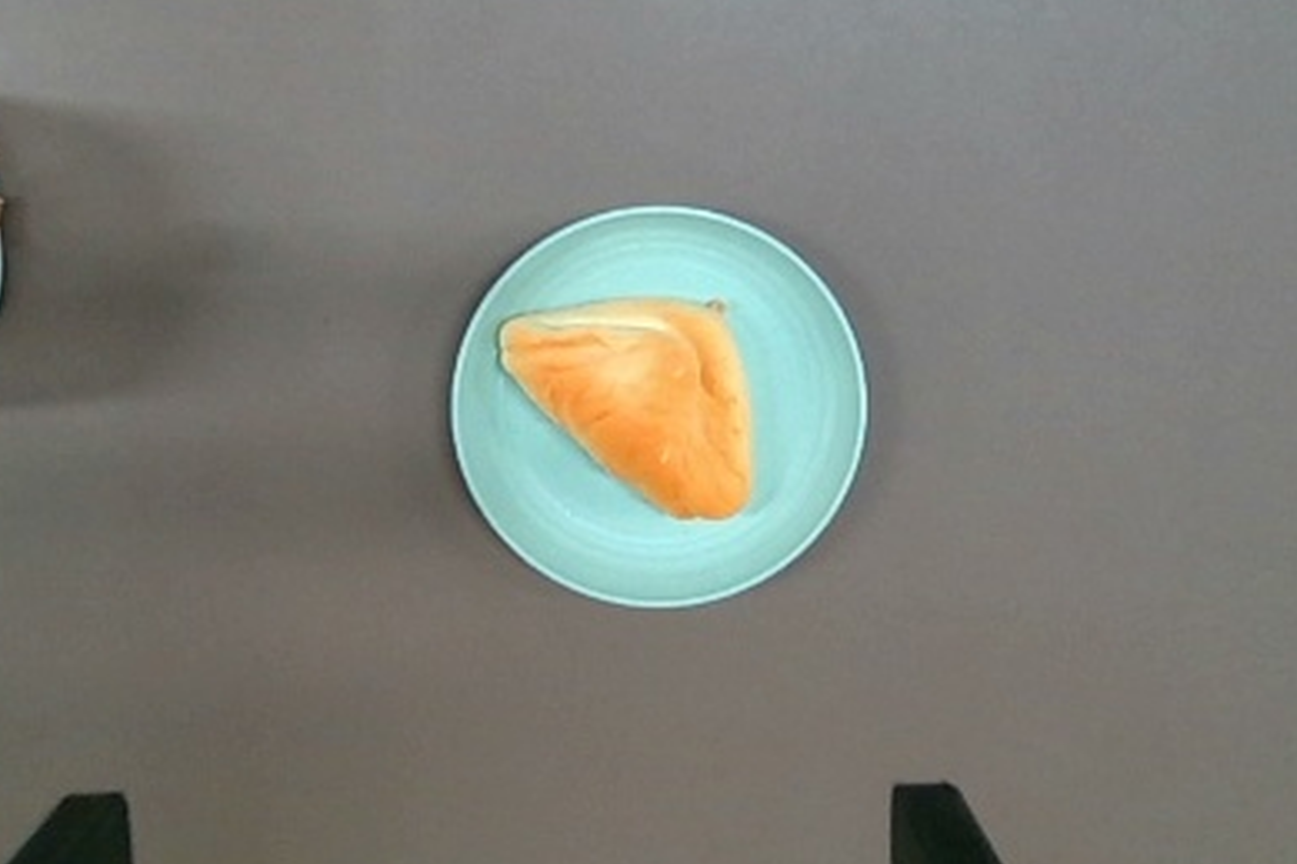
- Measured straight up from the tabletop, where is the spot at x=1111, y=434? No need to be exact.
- Roughly 0 cm.
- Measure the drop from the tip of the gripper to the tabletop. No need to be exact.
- Roughly 47 cm.
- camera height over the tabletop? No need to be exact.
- Roughly 62 cm.
